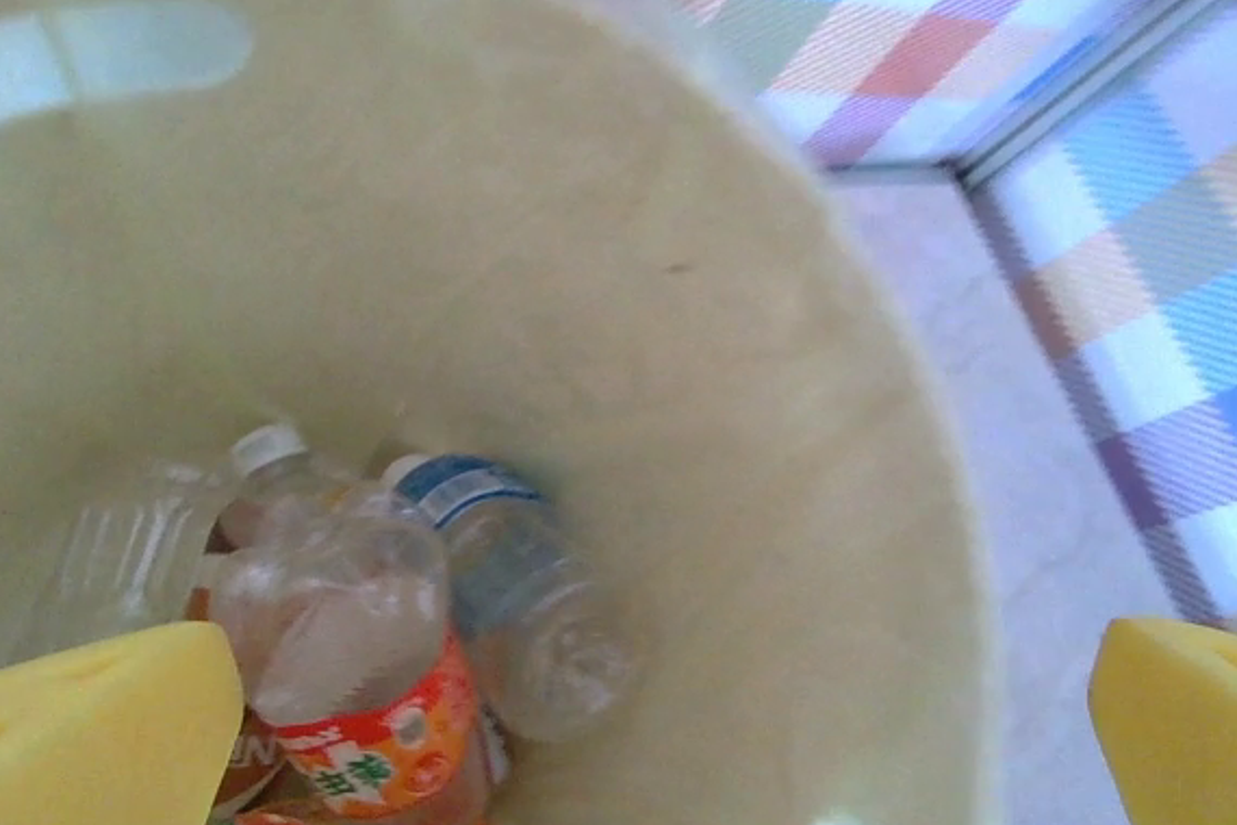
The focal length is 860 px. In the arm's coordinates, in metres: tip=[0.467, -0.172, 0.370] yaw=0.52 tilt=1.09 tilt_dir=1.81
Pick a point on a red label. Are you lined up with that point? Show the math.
Red label: pixel (376, 763)
Where the gripper would land if it went straight down: (332, 795)
Error right in the image ≈ 0.008 m
Error up in the image ≈ 0.008 m
Image right, in the arm's axes = (cos(yaw), sin(yaw)) = (cos(0.52), sin(0.52)) = (0.868, 0.497)
Image up, in the arm's axes = (-sin(yaw), cos(yaw)) = (-0.497, 0.868)
Move = error right × image right + error up × image up = 0.008 × (0.868, 0.497) + 0.008 × (-0.497, 0.868) = (0.003, 0.011) m
Target = tip + move = (0.467, -0.172) + (0.003, 0.011) = (0.470, -0.161) m
Distance to move = √(0.003² + 0.011²) = 0.011 m
Lined up (within 0.02 m)? 0.011 < 0.02, so yes
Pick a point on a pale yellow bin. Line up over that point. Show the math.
Pale yellow bin: pixel (317, 168)
Where the gripper would land if it went straight down: (332, 795)
Error right in the image ≈ -0.048 m
Error up in the image ≈ 0.150 m
Image right, in the arm's axes = (cos(yaw), sin(yaw)) = (cos(0.52), sin(0.52)) = (0.868, 0.497)
Image up, in the arm's axes = (-sin(yaw), cos(yaw)) = (-0.497, 0.868)
Move = error right × image right + error up × image up = -0.048 × (0.868, 0.497) + 0.150 × (-0.497, 0.868) = (-0.116, 0.106) m
Target = tip + move = (0.467, -0.172) + (-0.116, 0.106) = (0.351, -0.066) m
Distance to move = √((-0.116)² + 0.106²) = 0.157 m
Already lined up (within 0.02 m)? 0.157 ≥ 0.02, so no
